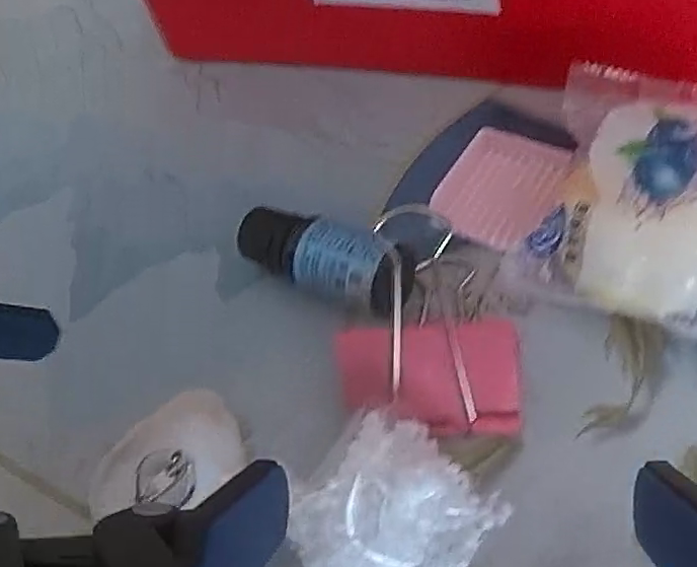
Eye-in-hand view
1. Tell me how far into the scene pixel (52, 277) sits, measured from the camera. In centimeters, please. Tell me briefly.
The distance between the lens and pixel (52, 277) is 29.6 cm.
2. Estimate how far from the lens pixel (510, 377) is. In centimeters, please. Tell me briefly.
From the lens, pixel (510, 377) is about 19.7 cm away.
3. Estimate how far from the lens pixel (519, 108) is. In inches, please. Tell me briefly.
Measured from the camera, pixel (519, 108) is 10.9 in away.
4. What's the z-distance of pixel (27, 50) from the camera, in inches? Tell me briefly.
The distance from the camera to pixel (27, 50) is 16.8 in.
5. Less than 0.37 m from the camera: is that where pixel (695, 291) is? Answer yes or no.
yes
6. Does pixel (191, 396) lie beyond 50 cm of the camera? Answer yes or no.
no
